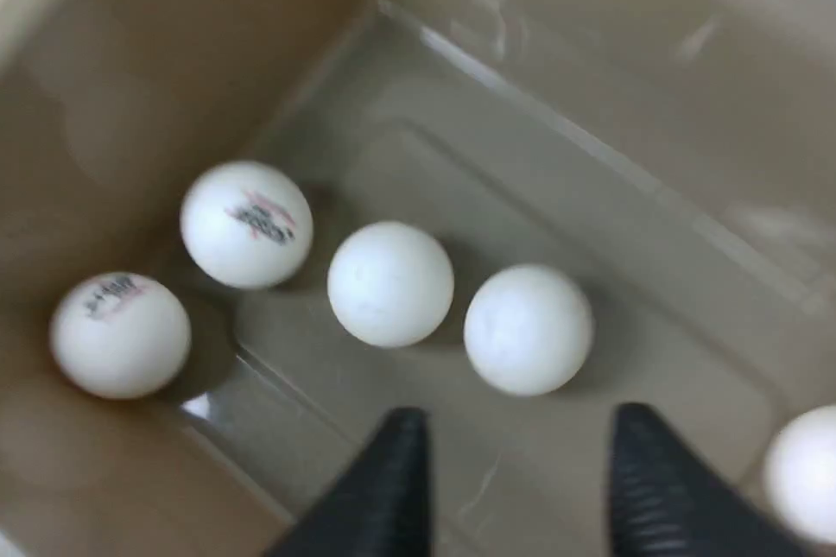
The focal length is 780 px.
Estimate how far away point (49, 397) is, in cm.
23.0
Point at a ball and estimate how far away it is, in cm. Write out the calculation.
Position in the image: (246, 221)
Endpoints: (180, 225), (313, 225)
Size in pixels = 313 - 180 = 133 px
Physical size: about 4.0 cm
Depth = focal length * physical size / size in pixels = 780 * 4.0 / 133 = 23.5 cm
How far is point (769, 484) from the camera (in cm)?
24.0
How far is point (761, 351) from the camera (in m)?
0.262
